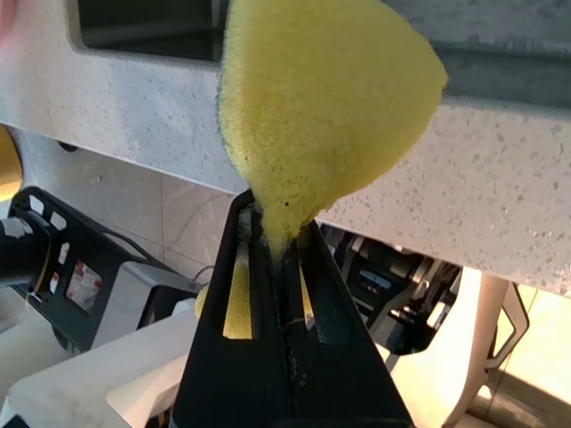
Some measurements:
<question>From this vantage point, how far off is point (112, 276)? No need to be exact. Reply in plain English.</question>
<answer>Its depth is about 51 cm.</answer>
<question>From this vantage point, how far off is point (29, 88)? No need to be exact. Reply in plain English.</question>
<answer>Its depth is about 48 cm.</answer>
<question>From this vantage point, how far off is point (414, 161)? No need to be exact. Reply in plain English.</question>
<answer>Its depth is about 30 cm.</answer>
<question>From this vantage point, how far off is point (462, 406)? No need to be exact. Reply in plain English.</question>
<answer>Its depth is about 105 cm.</answer>
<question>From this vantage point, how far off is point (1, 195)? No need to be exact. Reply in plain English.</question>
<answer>Its depth is about 208 cm.</answer>
